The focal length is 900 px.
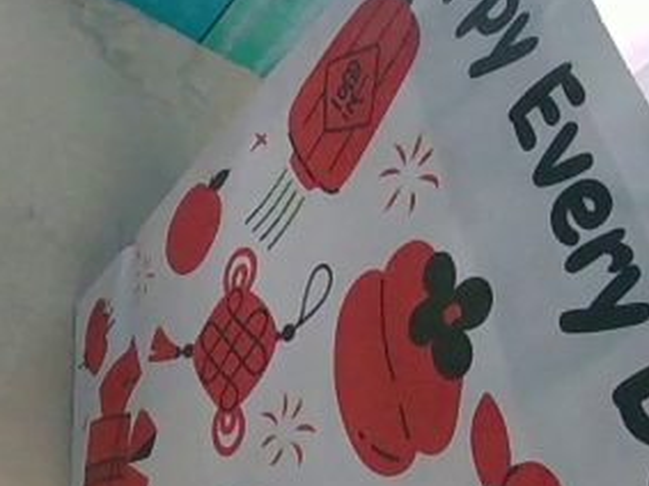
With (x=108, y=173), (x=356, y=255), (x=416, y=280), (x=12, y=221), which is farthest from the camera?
(x=108, y=173)

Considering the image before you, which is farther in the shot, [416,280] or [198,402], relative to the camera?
[198,402]

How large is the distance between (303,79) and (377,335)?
96mm

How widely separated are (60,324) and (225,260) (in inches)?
5.06

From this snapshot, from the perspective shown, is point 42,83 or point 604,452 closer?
point 604,452

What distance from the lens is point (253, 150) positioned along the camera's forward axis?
30.2 cm

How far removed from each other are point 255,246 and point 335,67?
0.06 metres

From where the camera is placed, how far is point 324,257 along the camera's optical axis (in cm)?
25.9

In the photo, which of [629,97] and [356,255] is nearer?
[629,97]

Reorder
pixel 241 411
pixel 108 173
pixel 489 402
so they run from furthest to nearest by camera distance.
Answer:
pixel 108 173 → pixel 241 411 → pixel 489 402

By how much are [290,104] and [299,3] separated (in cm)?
31.1

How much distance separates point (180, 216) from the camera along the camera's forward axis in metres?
0.33

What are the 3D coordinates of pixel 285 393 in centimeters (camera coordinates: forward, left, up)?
(25.6, 1.1, -4.3)

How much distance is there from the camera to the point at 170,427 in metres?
0.29

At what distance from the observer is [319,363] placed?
248 millimetres

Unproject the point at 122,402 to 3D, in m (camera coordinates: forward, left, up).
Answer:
(0.329, 0.076, -0.060)

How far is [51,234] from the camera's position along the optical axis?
0.41m

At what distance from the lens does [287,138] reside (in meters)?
0.29

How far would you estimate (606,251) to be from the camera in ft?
0.60

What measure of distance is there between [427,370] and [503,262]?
0.103 ft

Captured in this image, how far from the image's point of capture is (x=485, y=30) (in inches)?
8.95

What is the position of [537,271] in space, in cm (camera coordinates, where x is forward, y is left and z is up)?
(19.6, -4.4, -0.6)

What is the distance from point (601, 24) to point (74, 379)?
26.6cm
